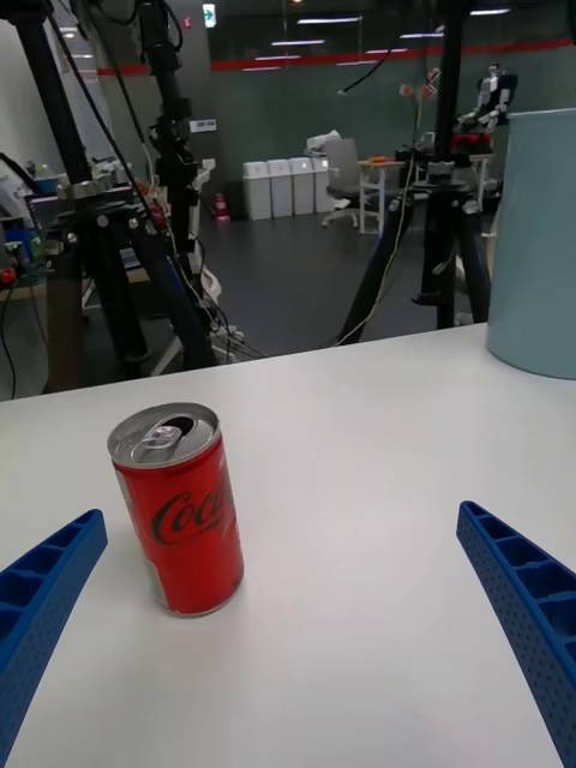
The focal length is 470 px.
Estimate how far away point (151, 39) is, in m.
0.610
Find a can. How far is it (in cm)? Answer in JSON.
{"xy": [178, 509], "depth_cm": 21.0}
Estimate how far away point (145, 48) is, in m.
0.614
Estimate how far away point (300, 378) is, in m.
0.477
